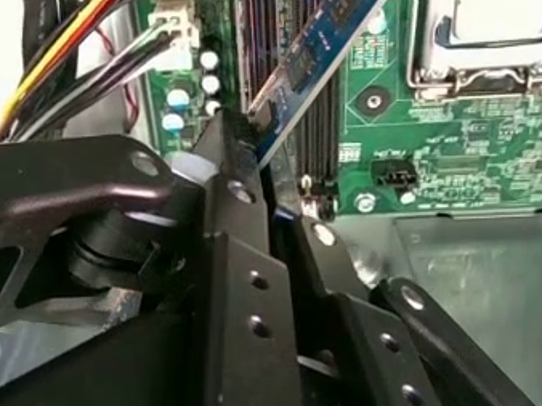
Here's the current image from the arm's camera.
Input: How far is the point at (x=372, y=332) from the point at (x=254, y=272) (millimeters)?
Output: 20 mm.
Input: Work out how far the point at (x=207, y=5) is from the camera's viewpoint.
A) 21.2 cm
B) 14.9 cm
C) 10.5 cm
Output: A
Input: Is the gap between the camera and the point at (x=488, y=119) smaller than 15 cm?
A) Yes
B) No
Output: B
